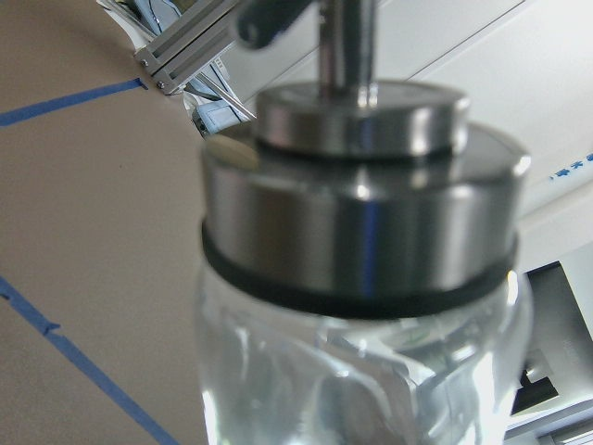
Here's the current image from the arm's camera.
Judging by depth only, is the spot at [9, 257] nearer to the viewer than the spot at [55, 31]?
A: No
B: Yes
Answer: B: Yes
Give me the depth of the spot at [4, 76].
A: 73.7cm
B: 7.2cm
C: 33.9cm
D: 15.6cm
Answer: C: 33.9cm
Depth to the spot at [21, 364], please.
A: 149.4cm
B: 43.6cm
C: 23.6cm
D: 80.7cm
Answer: C: 23.6cm
